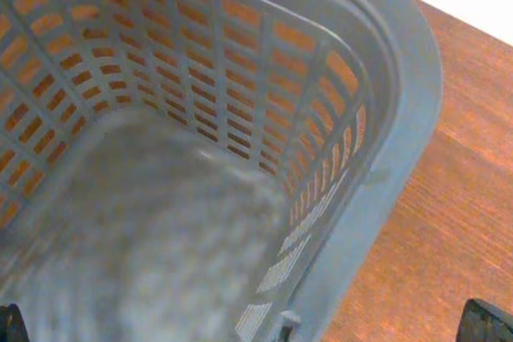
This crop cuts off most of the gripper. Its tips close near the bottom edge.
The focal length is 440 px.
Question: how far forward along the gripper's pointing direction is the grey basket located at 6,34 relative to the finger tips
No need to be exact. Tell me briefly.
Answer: Still 0.26 metres.

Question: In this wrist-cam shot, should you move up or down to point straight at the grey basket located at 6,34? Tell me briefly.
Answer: Direction: up.

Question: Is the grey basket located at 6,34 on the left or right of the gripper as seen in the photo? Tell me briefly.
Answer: My answer: left.

